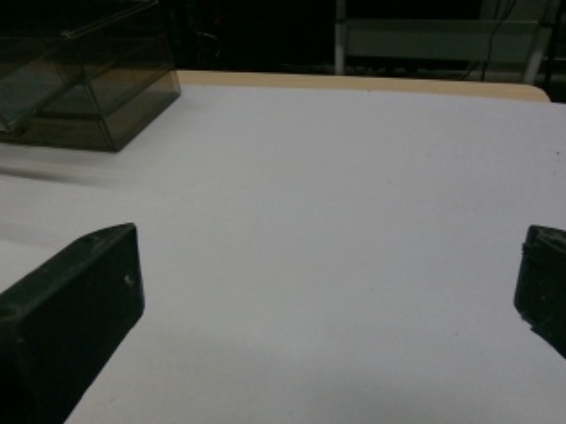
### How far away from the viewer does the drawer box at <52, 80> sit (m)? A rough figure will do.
Approximately 0.29 m.

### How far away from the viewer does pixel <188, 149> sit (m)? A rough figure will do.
Approximately 0.35 m.

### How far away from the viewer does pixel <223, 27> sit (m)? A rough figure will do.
Approximately 1.81 m.

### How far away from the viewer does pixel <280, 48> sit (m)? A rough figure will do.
Approximately 1.82 m.

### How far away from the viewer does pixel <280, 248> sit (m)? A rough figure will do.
Approximately 0.24 m.

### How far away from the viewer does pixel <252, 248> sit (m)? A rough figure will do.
Approximately 0.25 m.

